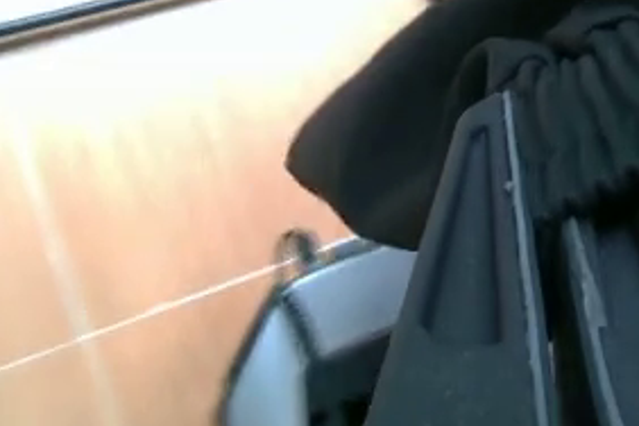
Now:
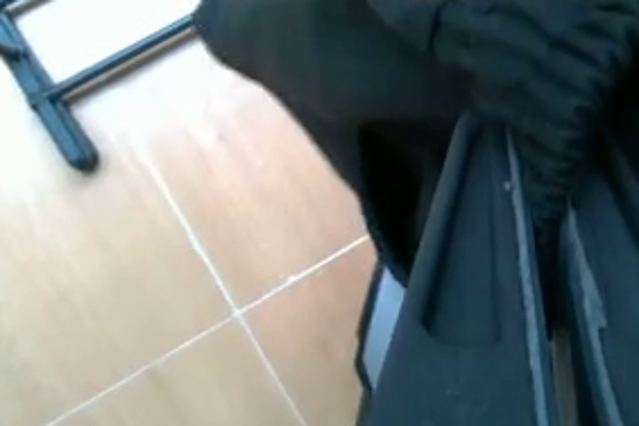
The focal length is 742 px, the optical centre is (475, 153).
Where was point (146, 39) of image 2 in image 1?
[52, 13]
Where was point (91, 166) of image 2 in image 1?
out of view
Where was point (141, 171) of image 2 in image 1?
[11, 156]
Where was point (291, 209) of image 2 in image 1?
[174, 230]
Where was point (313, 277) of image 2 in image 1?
[183, 310]
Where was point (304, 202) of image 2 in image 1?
[191, 225]
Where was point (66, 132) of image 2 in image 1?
out of view
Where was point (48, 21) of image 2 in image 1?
out of view
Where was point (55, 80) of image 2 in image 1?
out of view
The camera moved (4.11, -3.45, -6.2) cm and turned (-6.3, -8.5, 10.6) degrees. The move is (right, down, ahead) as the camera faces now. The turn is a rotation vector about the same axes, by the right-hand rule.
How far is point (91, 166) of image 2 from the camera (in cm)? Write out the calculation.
In image 1: out of view, so can't triangulate
Depth ≈ 111.1 cm
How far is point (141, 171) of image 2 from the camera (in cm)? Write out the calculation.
In image 1: (11, 156)
Lens distortion: too large to triangulate
Depth ≈ 113.4 cm
